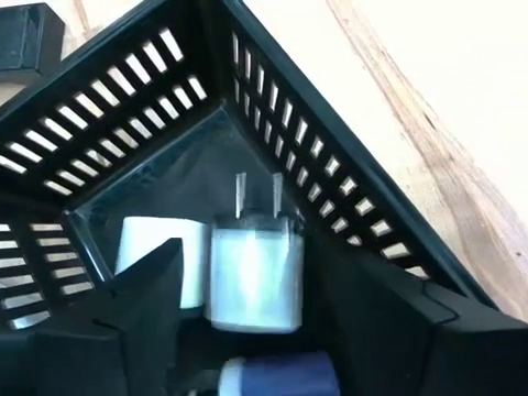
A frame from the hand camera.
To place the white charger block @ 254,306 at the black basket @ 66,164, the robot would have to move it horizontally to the left in the image.
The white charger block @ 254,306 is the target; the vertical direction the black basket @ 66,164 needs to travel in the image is down.
